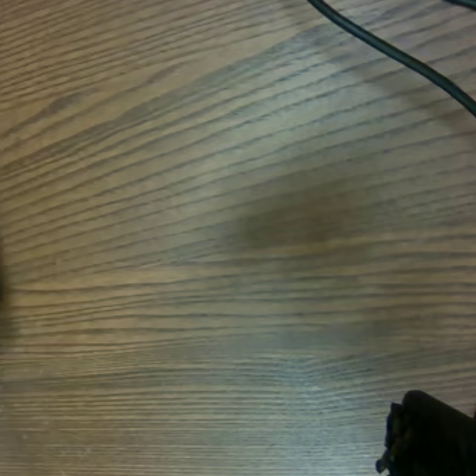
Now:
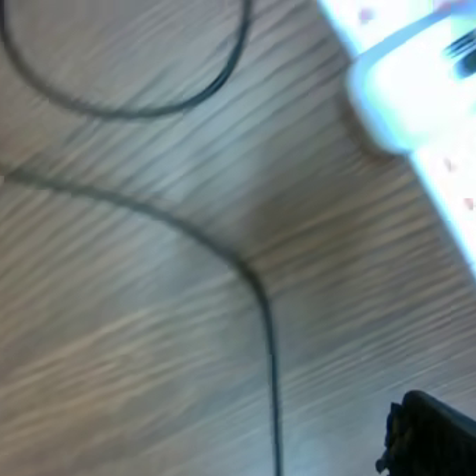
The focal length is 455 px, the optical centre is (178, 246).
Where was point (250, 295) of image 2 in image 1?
out of view
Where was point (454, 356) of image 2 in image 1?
out of view
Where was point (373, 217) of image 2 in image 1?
out of view
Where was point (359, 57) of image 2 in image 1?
out of view
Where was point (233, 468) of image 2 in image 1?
hidden
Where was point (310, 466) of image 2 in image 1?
out of view
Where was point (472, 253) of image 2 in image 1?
out of view
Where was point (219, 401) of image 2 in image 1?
[434, 358]
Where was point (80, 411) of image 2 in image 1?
[266, 320]
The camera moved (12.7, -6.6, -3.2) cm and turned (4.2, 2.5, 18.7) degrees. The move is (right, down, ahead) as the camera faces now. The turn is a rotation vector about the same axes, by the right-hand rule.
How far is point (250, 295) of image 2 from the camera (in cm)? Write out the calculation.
In image 1: out of view, so can't triangulate
Depth by eye ≈ 28.0 cm
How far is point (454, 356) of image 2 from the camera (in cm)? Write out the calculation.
In image 1: out of view, so can't triangulate
Depth by eye ≈ 26.5 cm
